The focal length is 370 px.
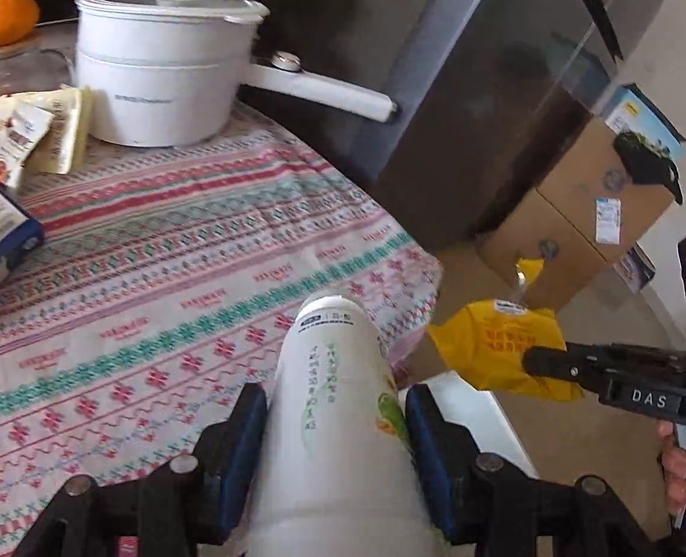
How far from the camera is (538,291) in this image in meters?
1.04

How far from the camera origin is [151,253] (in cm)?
29.0

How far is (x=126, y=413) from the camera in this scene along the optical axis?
200 millimetres

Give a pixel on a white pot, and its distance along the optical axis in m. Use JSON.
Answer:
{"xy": [159, 76], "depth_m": 0.296}

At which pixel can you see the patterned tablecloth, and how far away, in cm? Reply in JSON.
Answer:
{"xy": [172, 284], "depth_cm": 27.9}

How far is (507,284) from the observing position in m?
1.10

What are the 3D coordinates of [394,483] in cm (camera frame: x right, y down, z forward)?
(1.2, 4.8, 7.5)

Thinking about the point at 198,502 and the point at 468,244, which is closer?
the point at 198,502

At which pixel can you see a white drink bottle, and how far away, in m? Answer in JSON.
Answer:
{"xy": [345, 433], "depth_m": 0.087}

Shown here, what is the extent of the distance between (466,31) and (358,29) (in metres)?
0.19

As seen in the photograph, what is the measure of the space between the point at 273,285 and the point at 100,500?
10.35 inches

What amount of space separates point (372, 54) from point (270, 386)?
499 millimetres

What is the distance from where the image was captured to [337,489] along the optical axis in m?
0.07

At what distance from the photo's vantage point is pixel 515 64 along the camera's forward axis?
499 millimetres

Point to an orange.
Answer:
[8,16]

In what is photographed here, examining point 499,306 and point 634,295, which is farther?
point 634,295

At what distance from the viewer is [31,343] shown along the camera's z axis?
194mm

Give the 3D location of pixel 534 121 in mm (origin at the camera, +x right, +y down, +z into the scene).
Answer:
(455, -379, 733)

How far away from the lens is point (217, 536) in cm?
6.0

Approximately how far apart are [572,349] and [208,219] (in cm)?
33.2

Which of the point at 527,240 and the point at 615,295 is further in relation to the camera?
the point at 615,295
